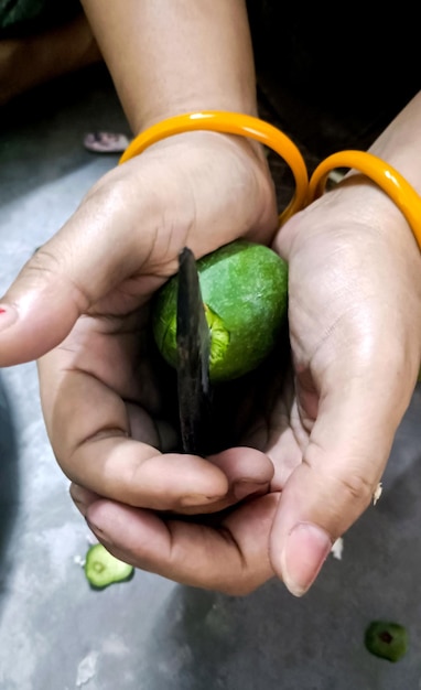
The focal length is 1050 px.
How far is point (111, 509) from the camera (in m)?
0.360
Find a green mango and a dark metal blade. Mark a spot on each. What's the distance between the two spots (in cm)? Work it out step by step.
Green mango: pixel (230, 308), depth ≈ 37.1 cm
Dark metal blade: pixel (192, 359), depth ≈ 33.2 cm
Difference in the image plane ≈ 2.2 cm
Depth difference = 37.1 − 33.2 = 3.9 cm
Total distance = √(difference in the image plane² + depth difference²) = √(2.2² + 3.9²) = 4.5 cm
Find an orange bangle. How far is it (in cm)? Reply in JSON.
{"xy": [231, 128], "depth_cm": 42.7}
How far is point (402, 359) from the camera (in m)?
0.344
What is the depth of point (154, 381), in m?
0.423
